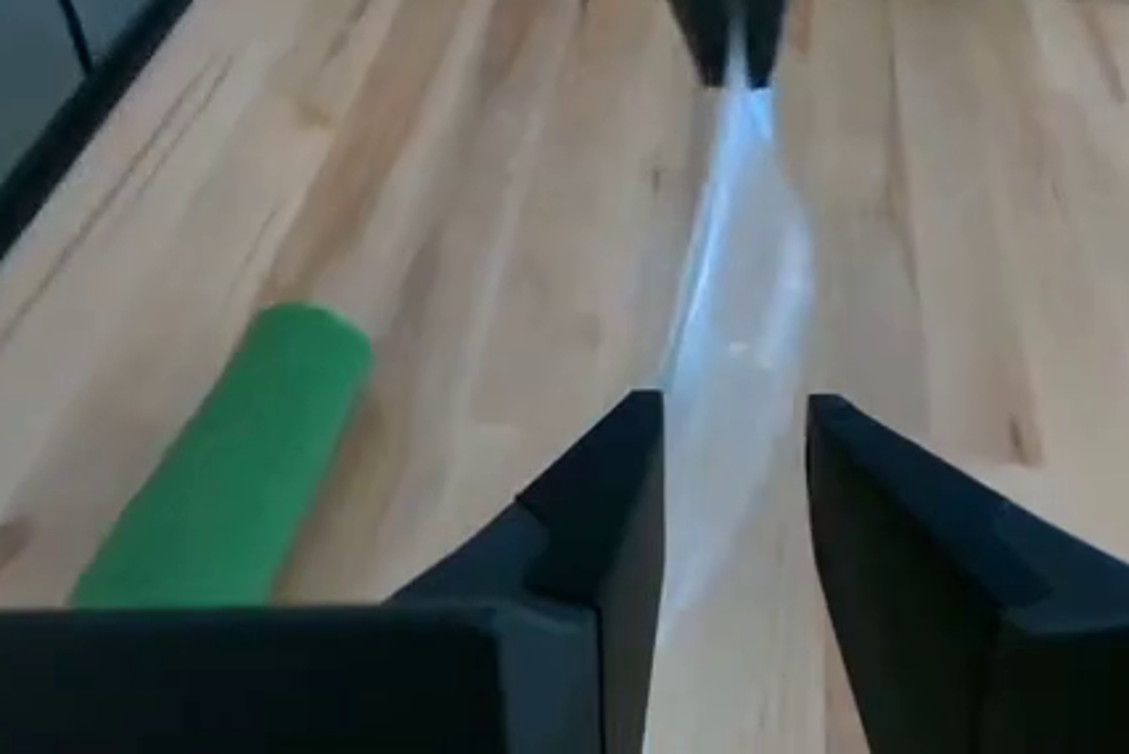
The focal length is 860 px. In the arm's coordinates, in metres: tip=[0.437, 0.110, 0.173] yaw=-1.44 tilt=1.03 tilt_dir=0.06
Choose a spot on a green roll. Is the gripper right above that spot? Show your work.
Green roll: at (196, 546)
Going straight down, the gripper lands at: (625, 724)
Error right in the picture ≈ -0.123 m
Error up in the picture ≈ 0.034 m
Picture right, in the arm's axes = (cos(yaw), sin(yaw)) = (cos(-1.44), sin(-1.44)) = (0.130, -0.991)
Picture up, in the arm's axes = (-sin(yaw), cos(yaw)) = (0.991, 0.130)
Move = error right × picture right + error up × picture up = -0.123 × (0.130, -0.991) + 0.034 × (0.991, 0.130) = (0.018, 0.126) m
New position = tip + move = (0.437, 0.110) + (0.018, 0.126) = (0.455, 0.236) m
Distance to move = √(0.018² + 0.126²) = 0.127 m
Lined up (within 0.02 m)? 0.127 ≥ 0.02, so no
